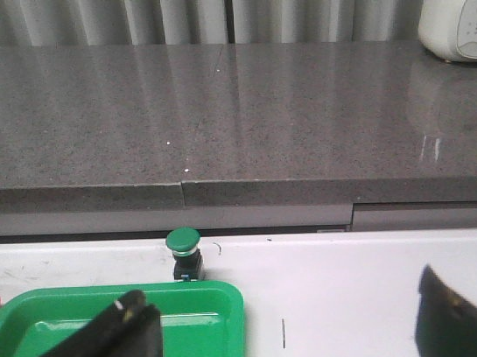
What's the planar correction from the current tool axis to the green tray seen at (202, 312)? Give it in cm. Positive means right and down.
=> [-8.9, 22.2]
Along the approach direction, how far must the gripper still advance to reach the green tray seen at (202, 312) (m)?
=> 0.316
